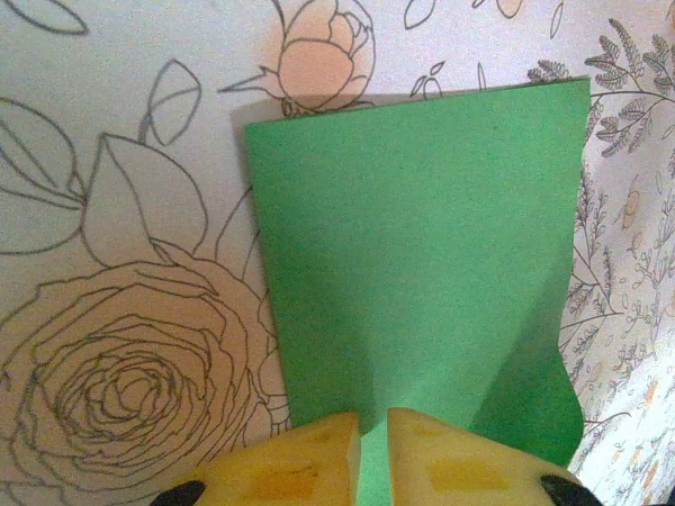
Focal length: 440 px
[request] Before grasping the green paper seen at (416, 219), what lateral and vertical alignment move is needed (m)? Return JSON. Positive means right and up.
[reply] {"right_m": 0.009, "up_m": 0.043}
[request] How far past the fingertips, in the pointing direction, is the green paper (m)? Return JSON.
[reply] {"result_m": 0.013}
